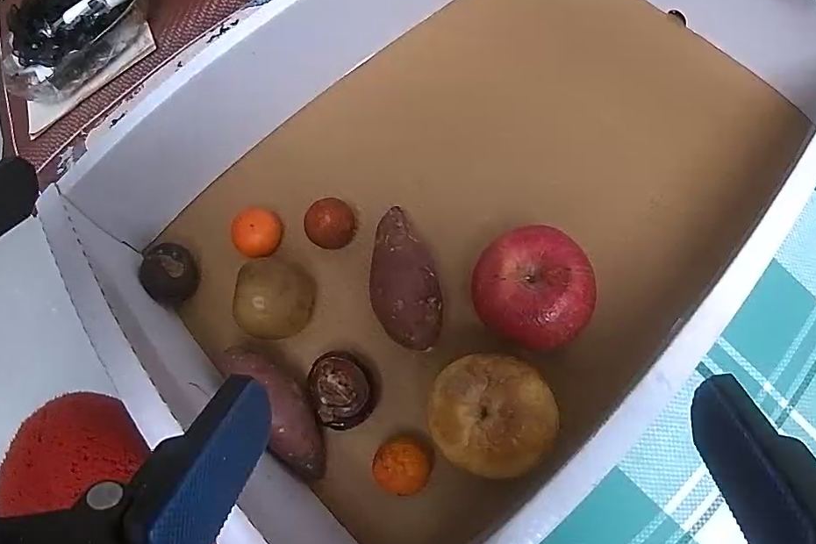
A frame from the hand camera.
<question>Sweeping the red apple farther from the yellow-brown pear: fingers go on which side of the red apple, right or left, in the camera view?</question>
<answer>Left</answer>
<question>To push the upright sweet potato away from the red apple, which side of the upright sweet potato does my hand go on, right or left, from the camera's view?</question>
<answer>Right</answer>
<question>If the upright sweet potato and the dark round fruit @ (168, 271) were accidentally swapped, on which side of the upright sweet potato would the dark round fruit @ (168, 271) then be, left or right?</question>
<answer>Right</answer>
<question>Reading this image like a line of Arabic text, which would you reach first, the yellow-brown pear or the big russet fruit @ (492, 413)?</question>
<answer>The big russet fruit</answer>
